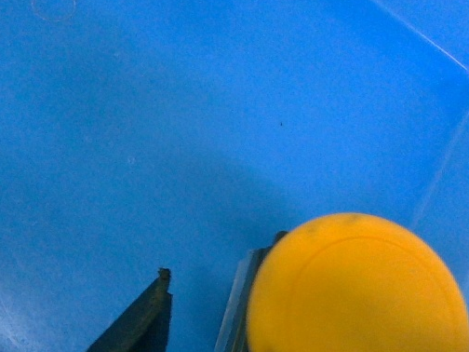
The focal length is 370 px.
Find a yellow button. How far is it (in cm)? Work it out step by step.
Position in the image: (361, 333)
Endpoints: (247, 316), (467, 316)
Size in the image = 467 - 247 = 220 px
Physical size ≈ 3.9 cm
Depth = focal length · physical size / size in the image = 370 · 3.9 / 220 = 6.6 cm
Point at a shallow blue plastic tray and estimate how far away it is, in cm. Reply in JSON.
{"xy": [127, 126], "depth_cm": 14.4}
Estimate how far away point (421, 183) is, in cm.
16.5
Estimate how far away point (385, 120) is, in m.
0.168
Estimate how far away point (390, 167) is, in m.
0.163
